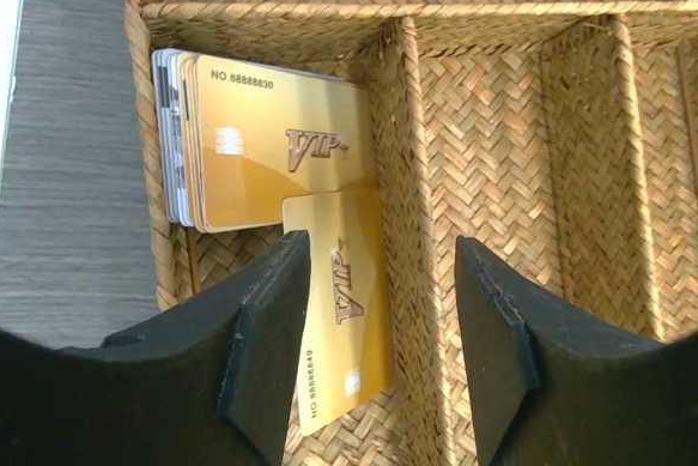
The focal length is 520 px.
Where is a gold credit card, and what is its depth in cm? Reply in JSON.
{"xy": [345, 369], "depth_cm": 19.8}
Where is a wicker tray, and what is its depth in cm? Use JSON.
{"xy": [592, 127], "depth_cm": 21.4}
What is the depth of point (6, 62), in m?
0.21
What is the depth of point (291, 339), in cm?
12.0
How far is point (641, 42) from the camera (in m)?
0.25
